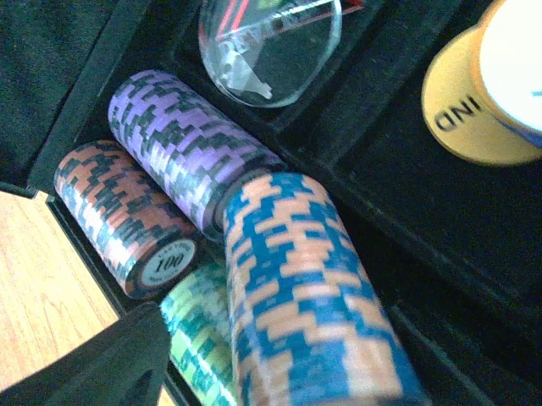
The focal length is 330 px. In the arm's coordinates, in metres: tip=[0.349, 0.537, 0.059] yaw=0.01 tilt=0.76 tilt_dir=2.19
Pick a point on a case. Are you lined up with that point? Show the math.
Case: pixel (445, 228)
Where the gripper would land if lowered straight down: (275, 319)
Gap right in the image ≈ 0.044 m
Gap up in the image ≈ 0.028 m
Image right, in the arm's axes = (cos(yaw), sin(yaw)) = (cos(0.01), sin(0.01)) = (1.000, 0.010)
Image up, in the arm's axes = (-sin(yaw), cos(yaw)) = (-0.010, 1.000)
Move = gap right × image right + gap up × image up = 0.044 × (1.000, 0.010) + 0.028 × (-0.010, 1.000) = (0.044, 0.028) m
Target = tip + move = (0.349, 0.537) + (0.044, 0.028) = (0.393, 0.565) m
Distance to move = √(0.044² + 0.028²) = 0.052 m
Lined up (within 0.02 m)? 0.052 ≥ 0.02, so no
